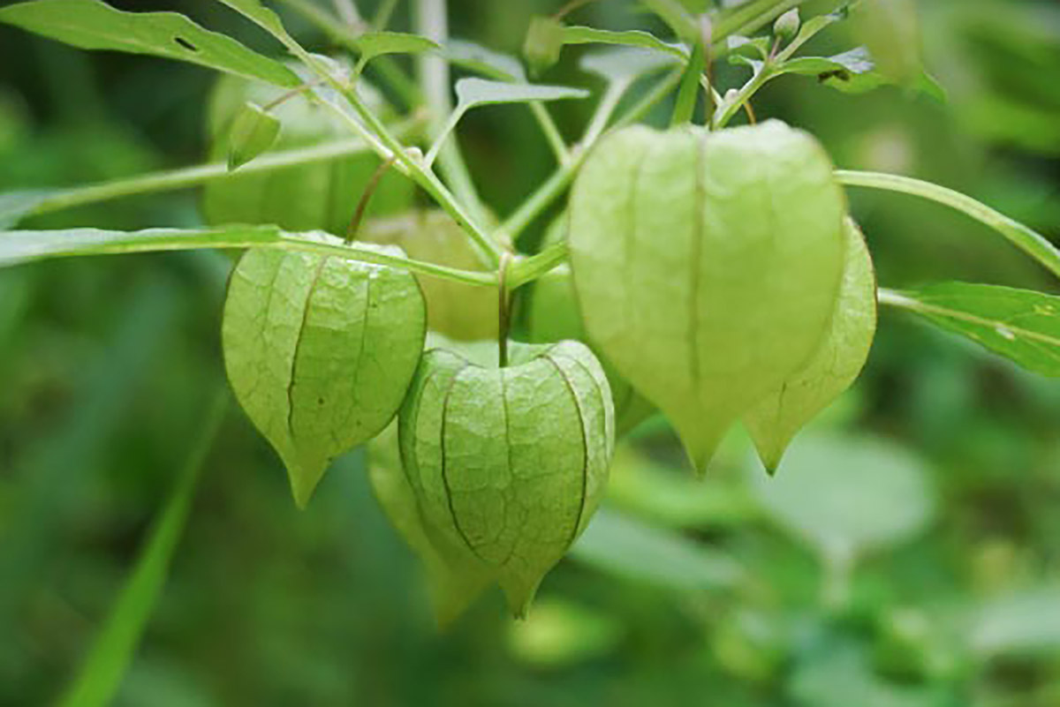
What's the camera's distance to the green lantern-shaped pod at (706,264)? Give it in cm. Digits only.
19.4
How much is the width of the green lantern-shaped pod at (706,264)? Give it in cm. Digits only.
2.5
Quick check: how far is the out-of-focus leaf at (847,495) from the narrow leaf at (653,554)? Give it in cm. Digits only.
4.9
